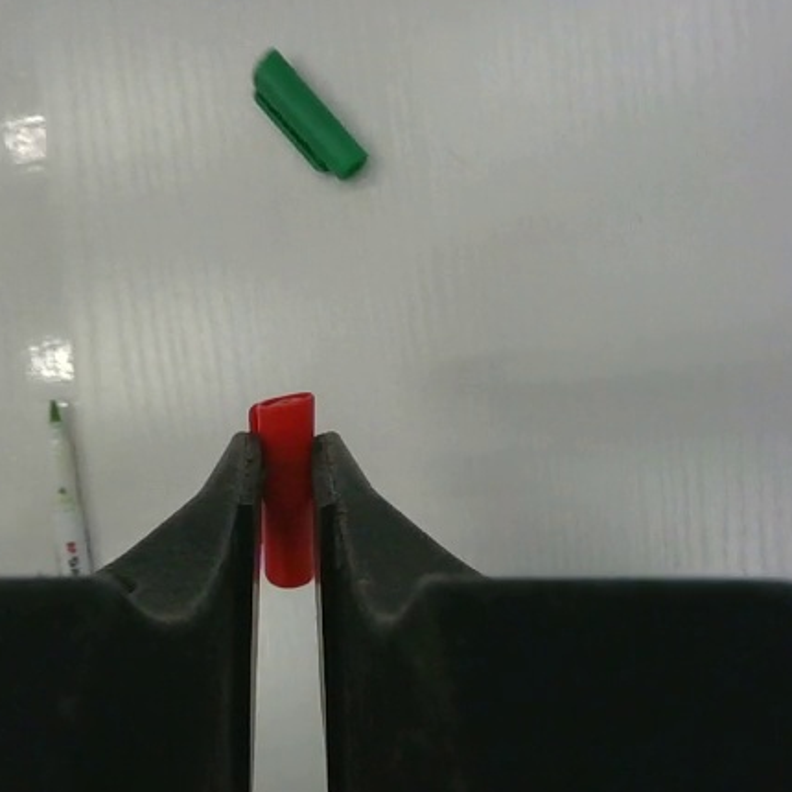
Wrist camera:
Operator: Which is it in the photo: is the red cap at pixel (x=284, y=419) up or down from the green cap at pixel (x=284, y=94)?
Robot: down
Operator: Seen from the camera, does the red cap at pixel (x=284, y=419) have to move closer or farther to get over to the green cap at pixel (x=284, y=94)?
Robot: farther
